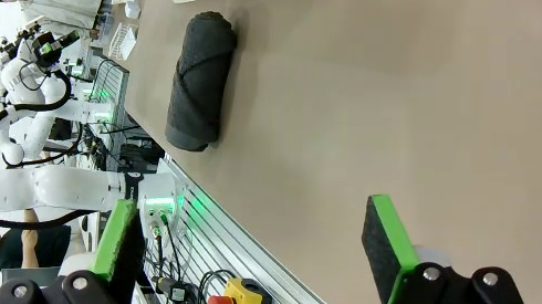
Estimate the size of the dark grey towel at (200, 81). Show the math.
Real size ~ 20.8 cm
Edge pixels: (187, 149), (214, 12)
Size in the image = sqrt((214 - 187)**2 + (149 - 12)**2) = 140 px
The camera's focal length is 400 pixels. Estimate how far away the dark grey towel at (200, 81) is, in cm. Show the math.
Depth = focal length * real size / size in the image = 400 * 20.8 / 140 = 59.4 cm
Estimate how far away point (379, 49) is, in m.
0.367
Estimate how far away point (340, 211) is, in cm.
37.9
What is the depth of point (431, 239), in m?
0.288
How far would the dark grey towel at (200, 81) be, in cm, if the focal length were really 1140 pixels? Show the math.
Depth = focal length * real size / size in the image = 1140 * 20.8 / 140 = 169.4 cm
